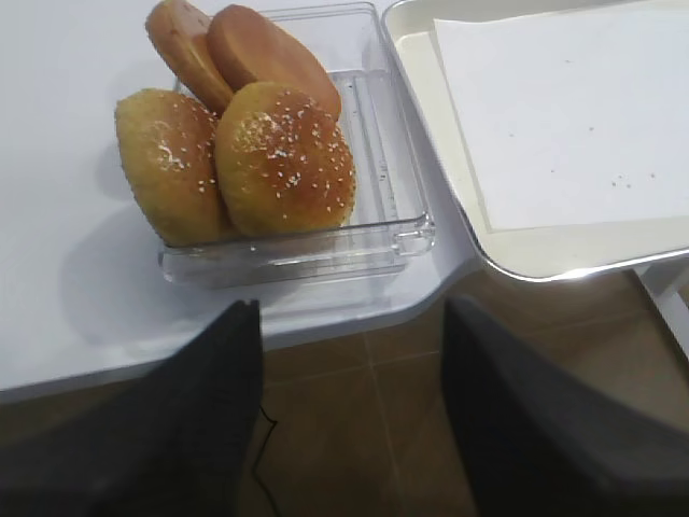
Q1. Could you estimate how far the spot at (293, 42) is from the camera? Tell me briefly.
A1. Looks like 363 mm.

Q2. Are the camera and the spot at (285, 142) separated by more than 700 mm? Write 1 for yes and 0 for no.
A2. 0

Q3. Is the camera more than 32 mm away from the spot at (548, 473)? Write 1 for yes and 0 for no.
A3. 1

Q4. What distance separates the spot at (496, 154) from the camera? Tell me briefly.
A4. Roughly 352 mm from the viewpoint.

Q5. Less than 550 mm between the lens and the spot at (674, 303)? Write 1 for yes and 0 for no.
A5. 0

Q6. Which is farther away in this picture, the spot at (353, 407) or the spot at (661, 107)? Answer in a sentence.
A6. The spot at (353, 407) is deeper.

